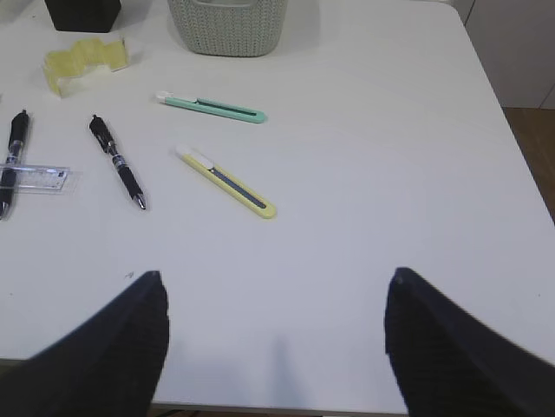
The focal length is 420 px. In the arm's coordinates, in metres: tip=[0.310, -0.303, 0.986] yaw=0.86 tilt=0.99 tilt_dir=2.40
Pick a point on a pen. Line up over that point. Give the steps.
Pen: at (99, 129)
Where the gripper would land: (258, 392)
Error right in the picture ≈ -0.169 m
Error up in the picture ≈ 0.259 m
Picture right, in the arm's axes = (cos(yaw), sin(yaw)) = (cos(0.86), sin(0.86)) = (0.652, 0.758)
Picture up, in the arm's axes = (-sin(yaw), cos(yaw)) = (-0.758, 0.652)
Move = error right · picture right + error up · picture up = -0.169 · (0.652, 0.758) + 0.259 · (-0.758, 0.652) = (-0.307, 0.041) m
New position = tip + move = (0.310, -0.303) + (-0.307, 0.041) = (0.003, -0.262) m
Length of the move = √((-0.307)² + 0.041²) = 0.310 m
Lined up to begin with (within 0.02 m)? 0.310 ≥ 0.02, so no
